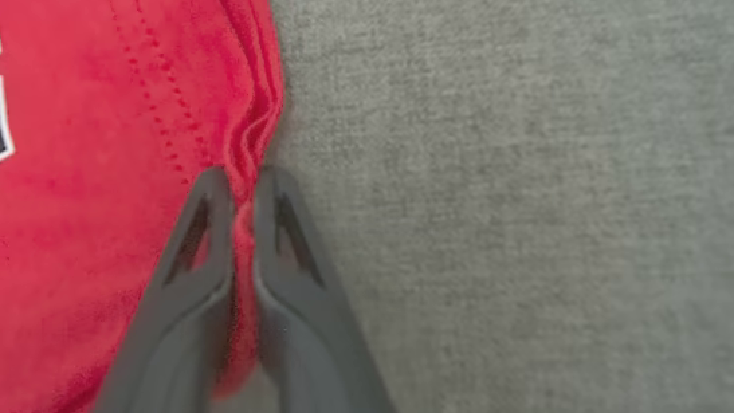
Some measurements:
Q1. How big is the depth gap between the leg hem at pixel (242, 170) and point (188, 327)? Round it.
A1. 3 cm

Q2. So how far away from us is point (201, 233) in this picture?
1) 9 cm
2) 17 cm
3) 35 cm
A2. 1

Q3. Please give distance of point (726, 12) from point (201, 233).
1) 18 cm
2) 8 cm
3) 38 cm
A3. 2

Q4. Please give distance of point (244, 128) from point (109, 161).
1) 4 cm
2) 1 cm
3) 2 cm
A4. 3

